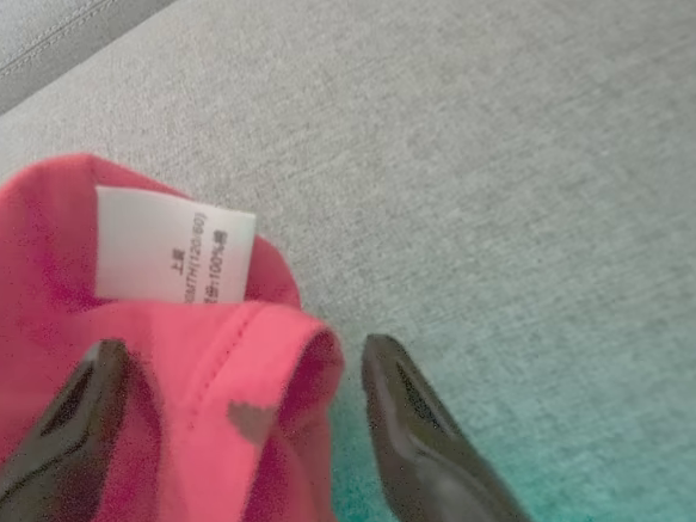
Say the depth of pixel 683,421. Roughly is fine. 12 cm
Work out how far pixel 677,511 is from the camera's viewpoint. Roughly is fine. 11 cm
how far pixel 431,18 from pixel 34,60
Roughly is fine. 36 cm
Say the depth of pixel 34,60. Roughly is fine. 42 cm
